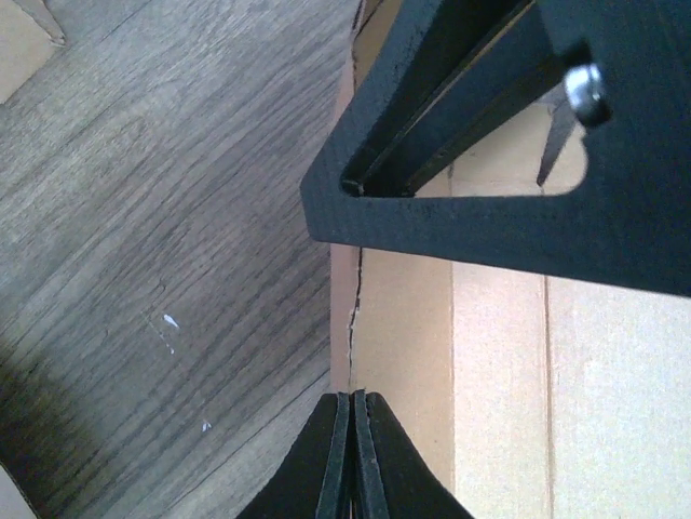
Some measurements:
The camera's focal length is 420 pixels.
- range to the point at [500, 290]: 9 in
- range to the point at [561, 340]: 9 in
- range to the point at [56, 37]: 11 in
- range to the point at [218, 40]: 11 in
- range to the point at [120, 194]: 10 in
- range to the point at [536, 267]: 2 in
